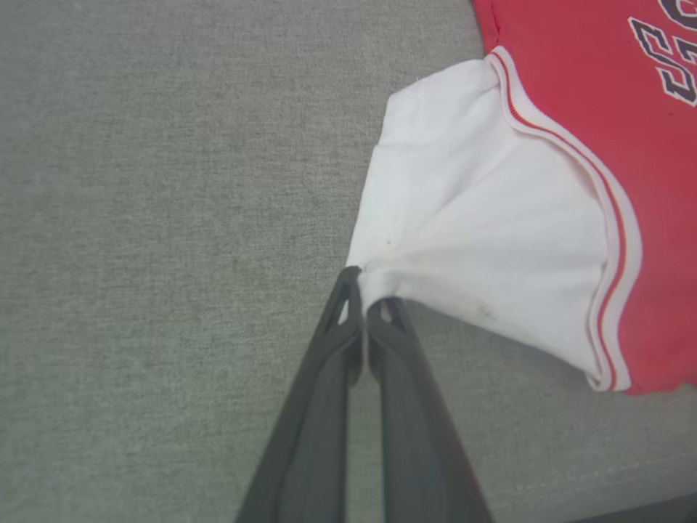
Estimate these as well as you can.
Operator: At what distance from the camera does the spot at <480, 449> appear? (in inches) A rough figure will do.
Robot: About 5 inches.
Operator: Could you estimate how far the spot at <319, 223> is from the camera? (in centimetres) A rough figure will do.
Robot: About 15 centimetres from the camera.
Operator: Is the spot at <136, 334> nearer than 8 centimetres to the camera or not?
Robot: no
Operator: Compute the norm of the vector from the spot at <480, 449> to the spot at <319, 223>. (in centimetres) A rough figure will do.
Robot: About 11 centimetres apart.
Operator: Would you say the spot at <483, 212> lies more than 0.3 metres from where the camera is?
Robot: no
